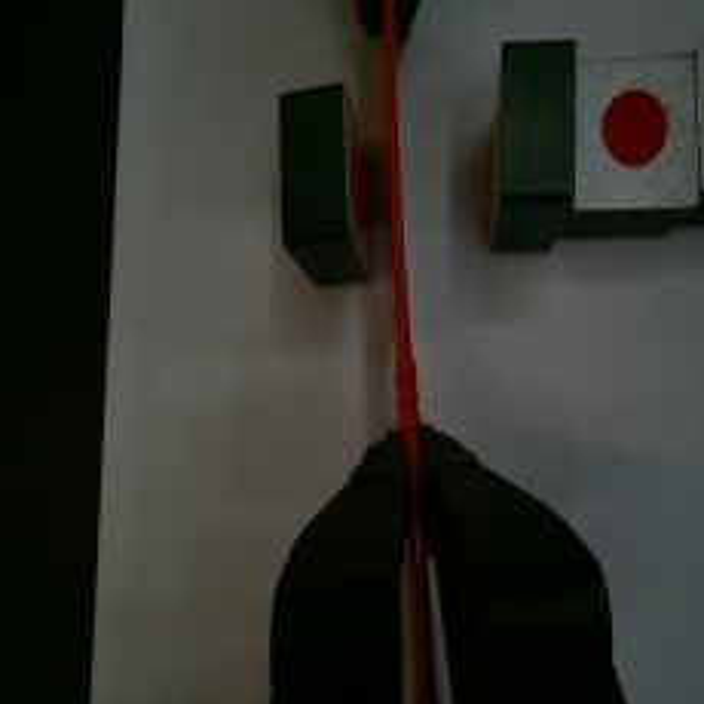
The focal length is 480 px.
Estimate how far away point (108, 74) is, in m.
0.170
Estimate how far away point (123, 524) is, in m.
0.158
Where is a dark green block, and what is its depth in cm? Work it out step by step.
Location: (534, 127)
Edges: (493, 144), (573, 146)
Size in pixels = sqrt((573 - 493)^2 + (146 - 144)^2) = 80 px
True size: about 1.9 cm
Depth = focal length * true size / size in pixels = 480 * 1.9 / 80 = 11.4 cm
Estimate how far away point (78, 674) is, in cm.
15.6
